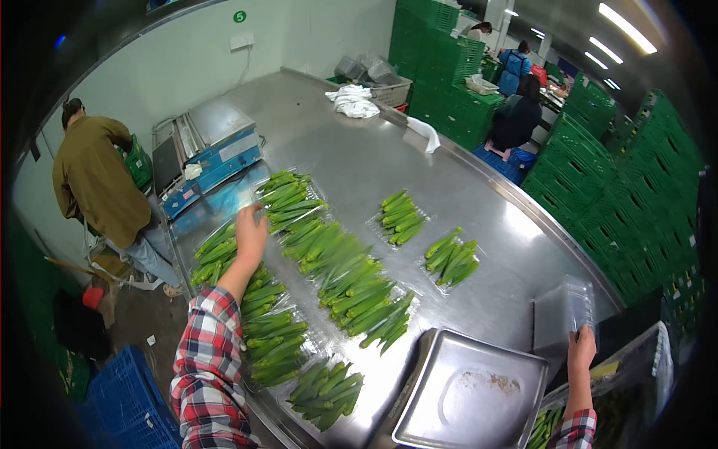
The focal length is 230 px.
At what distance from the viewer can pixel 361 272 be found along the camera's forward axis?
498 millimetres

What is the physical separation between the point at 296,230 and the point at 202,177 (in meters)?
0.39

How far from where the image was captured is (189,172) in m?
0.56

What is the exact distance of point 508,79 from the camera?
1773mm

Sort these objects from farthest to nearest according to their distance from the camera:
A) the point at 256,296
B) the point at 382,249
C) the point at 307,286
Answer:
the point at 382,249, the point at 307,286, the point at 256,296

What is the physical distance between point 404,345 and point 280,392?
30.4 cm

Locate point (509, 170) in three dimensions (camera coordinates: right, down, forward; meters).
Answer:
(1.462, -0.550, 1.939)

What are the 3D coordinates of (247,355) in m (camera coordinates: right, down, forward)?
(-0.233, 0.260, 0.363)

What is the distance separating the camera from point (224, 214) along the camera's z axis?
0.66 meters

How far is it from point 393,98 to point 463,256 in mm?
1852

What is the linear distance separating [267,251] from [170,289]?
3.832ft

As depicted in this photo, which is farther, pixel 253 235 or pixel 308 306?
pixel 308 306

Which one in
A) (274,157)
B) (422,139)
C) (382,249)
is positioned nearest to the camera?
(382,249)

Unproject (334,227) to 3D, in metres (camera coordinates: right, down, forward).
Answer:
(-0.069, 0.005, 0.555)

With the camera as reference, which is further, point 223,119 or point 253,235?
point 223,119

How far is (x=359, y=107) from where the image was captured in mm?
949

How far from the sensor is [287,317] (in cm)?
42.4

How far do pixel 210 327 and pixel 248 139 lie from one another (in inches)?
24.80

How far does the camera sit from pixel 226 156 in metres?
0.64

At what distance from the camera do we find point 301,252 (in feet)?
1.70

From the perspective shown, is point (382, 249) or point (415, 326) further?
point (382, 249)

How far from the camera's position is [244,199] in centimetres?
68.8

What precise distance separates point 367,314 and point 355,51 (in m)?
2.06
